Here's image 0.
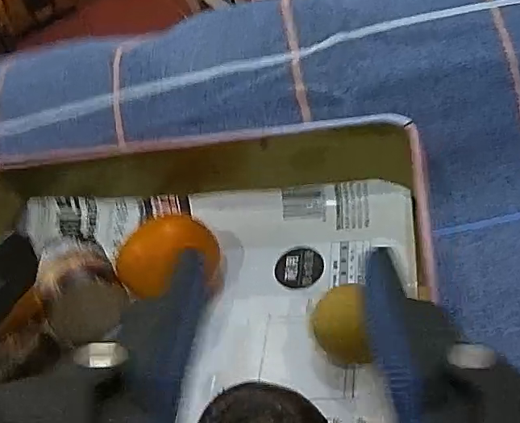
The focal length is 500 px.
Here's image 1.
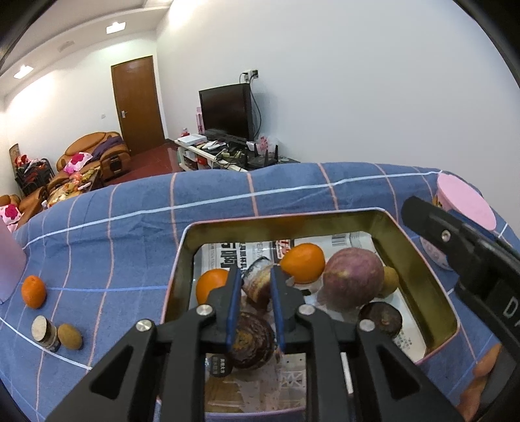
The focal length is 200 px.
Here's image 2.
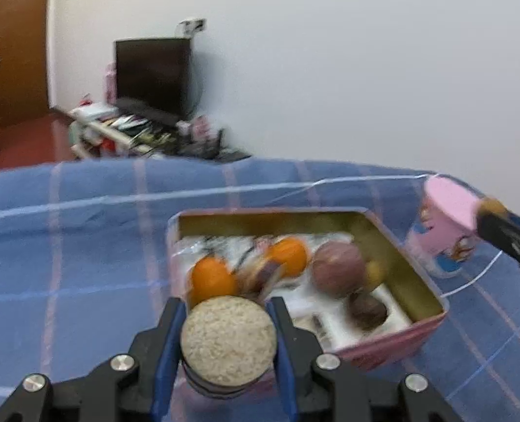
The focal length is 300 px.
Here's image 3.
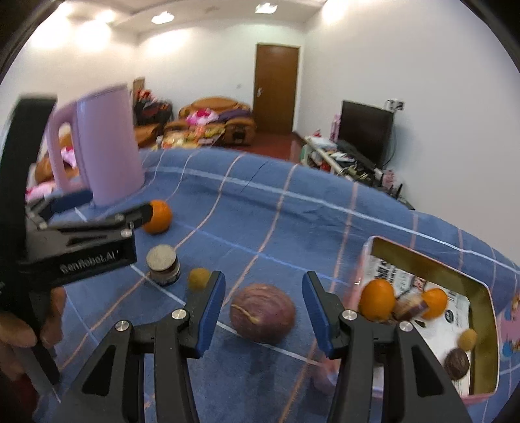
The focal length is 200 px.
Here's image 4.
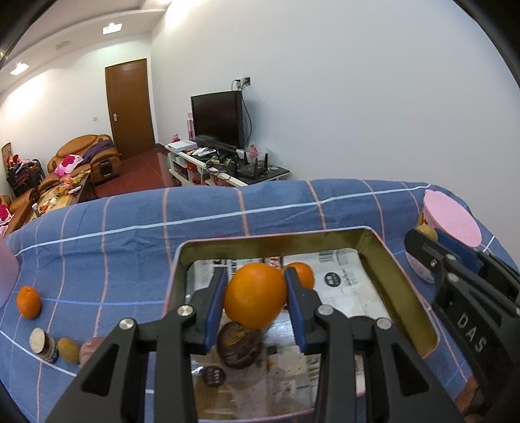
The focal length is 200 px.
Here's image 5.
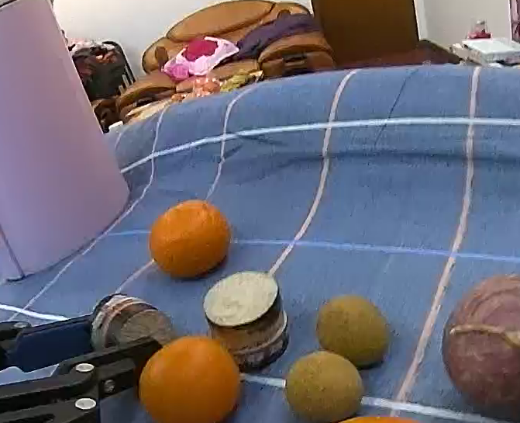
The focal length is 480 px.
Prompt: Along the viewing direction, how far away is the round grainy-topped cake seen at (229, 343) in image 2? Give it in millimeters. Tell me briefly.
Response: About 88 millimetres from the camera.

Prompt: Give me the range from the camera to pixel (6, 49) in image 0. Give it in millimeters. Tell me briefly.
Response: Maybe 2118 millimetres.

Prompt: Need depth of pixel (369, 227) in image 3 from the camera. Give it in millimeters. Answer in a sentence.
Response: I'd say 214 millimetres.

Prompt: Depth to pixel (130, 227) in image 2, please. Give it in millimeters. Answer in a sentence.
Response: I'd estimate 258 millimetres.

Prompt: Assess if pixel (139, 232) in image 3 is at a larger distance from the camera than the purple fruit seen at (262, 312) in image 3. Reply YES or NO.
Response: YES

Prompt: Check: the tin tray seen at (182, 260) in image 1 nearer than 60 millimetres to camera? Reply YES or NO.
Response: NO

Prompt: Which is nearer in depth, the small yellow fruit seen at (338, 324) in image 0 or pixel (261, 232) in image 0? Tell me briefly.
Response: the small yellow fruit seen at (338, 324) in image 0

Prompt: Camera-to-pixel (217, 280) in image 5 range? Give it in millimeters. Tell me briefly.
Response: Looks like 260 millimetres.

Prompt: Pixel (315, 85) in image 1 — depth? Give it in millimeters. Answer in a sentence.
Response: It's about 904 millimetres away.

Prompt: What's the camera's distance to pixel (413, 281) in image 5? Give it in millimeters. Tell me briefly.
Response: About 208 millimetres from the camera.

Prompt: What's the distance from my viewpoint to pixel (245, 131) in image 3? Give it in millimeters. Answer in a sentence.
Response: The camera is 2910 millimetres from pixel (245, 131) in image 3.

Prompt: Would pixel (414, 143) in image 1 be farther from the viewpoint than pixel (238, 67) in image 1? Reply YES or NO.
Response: NO

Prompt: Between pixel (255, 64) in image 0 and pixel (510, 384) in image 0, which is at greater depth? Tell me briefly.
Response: Looks like pixel (255, 64) in image 0.

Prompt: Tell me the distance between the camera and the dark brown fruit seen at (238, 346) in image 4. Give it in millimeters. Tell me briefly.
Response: Estimated at 118 millimetres.

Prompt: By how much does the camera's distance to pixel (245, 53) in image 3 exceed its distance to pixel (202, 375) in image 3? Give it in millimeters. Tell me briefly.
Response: by 2743 millimetres

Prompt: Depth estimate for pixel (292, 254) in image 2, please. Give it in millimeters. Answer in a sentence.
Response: Its depth is about 253 millimetres.

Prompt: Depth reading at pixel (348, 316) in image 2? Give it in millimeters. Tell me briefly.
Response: 225 millimetres or so.

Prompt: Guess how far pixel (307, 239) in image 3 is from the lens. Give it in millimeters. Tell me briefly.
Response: Looks like 230 millimetres.

